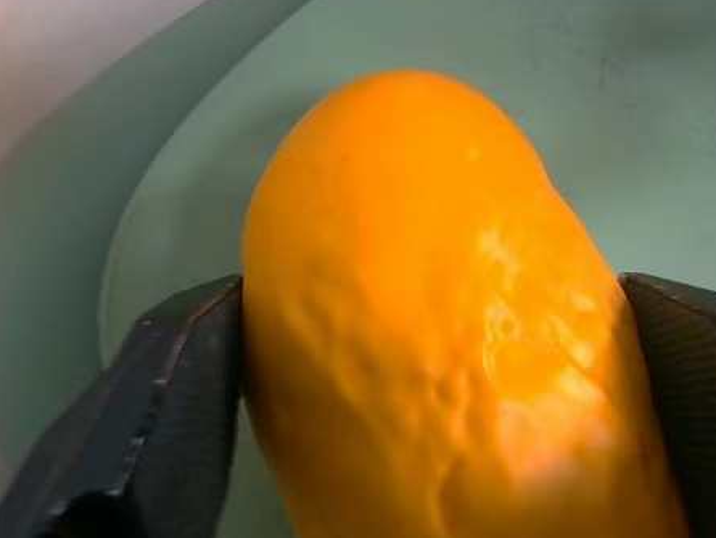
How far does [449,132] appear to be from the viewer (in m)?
0.087

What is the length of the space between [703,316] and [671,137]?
0.097m

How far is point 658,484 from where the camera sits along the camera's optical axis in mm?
77

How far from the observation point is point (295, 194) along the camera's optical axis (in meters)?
0.085

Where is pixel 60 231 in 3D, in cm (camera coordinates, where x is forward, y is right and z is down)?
(12.7, -5.9, -0.8)

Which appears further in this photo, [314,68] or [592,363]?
[314,68]

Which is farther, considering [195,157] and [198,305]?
[195,157]

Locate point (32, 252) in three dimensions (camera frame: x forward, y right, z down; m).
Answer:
(0.126, -0.063, -0.003)

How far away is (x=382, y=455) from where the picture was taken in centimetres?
7.2

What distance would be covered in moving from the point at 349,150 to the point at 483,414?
1.50 inches

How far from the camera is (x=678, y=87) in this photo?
6.41 inches

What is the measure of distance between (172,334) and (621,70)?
0.139 metres

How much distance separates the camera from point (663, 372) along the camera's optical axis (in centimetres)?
8.3

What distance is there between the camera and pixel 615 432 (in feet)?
0.246

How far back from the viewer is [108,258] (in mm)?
125

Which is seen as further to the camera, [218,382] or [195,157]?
[195,157]

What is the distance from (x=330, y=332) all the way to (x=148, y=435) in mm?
23

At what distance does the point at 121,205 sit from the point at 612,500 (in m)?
0.103

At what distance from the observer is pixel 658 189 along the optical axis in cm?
14.9

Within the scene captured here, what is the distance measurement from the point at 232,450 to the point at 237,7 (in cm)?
11.2

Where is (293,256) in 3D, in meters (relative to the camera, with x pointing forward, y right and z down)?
(0.082, -0.008, -0.002)
